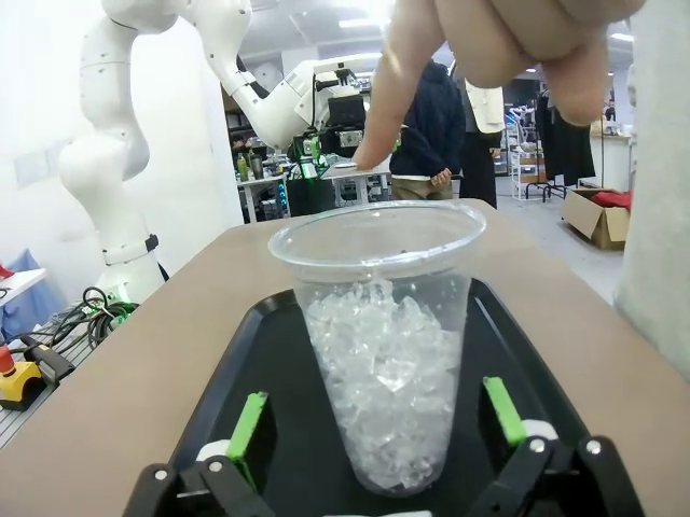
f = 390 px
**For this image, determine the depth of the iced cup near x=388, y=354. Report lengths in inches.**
5.9

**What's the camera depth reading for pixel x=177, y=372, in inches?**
13.0

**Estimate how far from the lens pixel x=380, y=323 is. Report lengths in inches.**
5.7

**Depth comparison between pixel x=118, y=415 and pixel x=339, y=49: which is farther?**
pixel x=339, y=49

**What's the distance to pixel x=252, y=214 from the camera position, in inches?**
125.5

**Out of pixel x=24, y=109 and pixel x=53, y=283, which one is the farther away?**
pixel x=53, y=283

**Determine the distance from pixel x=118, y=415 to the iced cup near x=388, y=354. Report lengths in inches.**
10.0

